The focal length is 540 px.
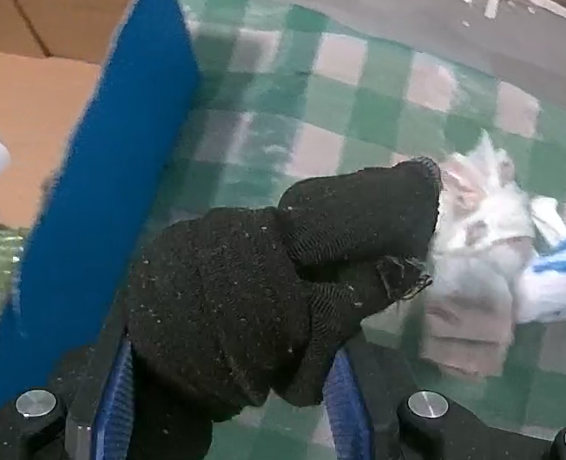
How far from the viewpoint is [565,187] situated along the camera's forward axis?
1.019 feet

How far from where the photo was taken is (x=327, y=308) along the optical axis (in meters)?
0.103

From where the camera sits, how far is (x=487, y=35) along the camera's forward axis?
0.791m

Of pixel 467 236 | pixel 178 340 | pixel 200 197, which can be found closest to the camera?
pixel 178 340

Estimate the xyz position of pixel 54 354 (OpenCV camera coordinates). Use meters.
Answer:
(-0.105, 0.060, 0.230)

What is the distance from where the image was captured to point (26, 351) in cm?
20.2

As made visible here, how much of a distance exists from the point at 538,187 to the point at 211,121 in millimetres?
213

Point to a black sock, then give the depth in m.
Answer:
(271, 276), 0.103 m

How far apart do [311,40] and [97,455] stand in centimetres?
30.8

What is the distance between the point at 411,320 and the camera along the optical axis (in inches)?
11.60

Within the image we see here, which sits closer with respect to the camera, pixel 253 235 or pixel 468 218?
pixel 253 235

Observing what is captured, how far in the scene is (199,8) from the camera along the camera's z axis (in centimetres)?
35.7

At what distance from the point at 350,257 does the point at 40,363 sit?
0.557 feet

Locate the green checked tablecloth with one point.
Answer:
(556, 375)

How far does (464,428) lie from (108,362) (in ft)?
0.196

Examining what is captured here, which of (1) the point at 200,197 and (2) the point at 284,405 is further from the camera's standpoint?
(1) the point at 200,197

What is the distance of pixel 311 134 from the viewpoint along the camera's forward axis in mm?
314

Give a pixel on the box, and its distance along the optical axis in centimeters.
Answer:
(114, 93), 23.1 centimeters

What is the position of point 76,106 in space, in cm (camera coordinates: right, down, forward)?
(-14.3, -8.5, 34.6)

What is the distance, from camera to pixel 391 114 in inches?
12.66
